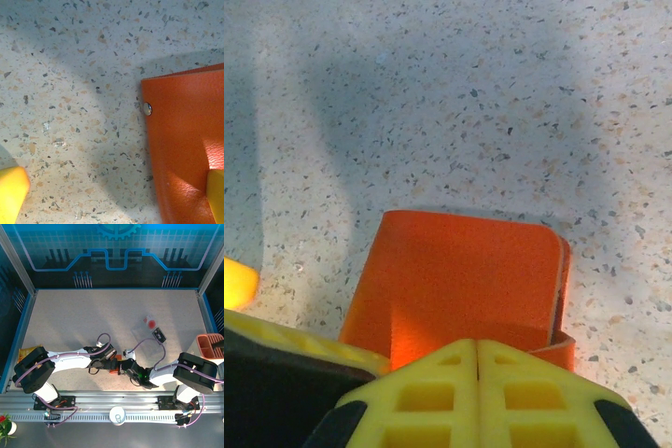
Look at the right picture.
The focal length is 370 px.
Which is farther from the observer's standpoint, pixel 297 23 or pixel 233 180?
pixel 297 23

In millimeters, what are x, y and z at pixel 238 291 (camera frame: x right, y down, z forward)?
(-92, 30, 166)

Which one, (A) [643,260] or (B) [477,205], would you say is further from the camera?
(B) [477,205]

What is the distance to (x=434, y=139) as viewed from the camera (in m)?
0.159

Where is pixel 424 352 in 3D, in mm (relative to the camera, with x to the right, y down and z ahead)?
(-7, 37, 106)

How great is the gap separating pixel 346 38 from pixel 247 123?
83 millimetres

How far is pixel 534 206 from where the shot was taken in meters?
0.124

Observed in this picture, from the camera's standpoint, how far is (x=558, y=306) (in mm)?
105

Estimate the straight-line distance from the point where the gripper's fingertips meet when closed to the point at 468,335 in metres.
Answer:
0.011

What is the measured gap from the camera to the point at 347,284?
0.148 metres

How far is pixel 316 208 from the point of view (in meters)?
0.176

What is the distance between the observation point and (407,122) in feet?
0.560

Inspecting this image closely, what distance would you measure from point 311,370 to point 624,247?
8.8 centimetres

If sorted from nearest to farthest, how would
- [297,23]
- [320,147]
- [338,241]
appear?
1. [338,241]
2. [320,147]
3. [297,23]

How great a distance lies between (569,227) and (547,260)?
2.0 centimetres

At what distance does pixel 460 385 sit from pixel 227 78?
30.4 centimetres

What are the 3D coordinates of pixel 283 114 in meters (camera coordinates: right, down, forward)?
(-0.097, -0.065, 0.223)

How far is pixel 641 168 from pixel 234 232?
194 mm

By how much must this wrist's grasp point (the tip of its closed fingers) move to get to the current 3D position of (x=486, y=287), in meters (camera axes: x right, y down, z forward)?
(0.003, -0.017, 0.013)

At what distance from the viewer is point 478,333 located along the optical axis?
0.334ft

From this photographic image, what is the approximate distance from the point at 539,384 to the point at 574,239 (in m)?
0.056

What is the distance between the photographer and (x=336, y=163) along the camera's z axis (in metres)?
0.182

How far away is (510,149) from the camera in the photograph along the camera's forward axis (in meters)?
0.138

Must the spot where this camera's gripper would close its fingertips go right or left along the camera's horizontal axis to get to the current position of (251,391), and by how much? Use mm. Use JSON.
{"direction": "left", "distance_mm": 36}

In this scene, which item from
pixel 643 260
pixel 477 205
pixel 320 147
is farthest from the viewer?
pixel 320 147

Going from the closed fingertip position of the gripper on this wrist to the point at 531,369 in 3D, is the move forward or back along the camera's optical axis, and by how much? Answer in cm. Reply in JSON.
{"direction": "back", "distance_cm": 1.9}
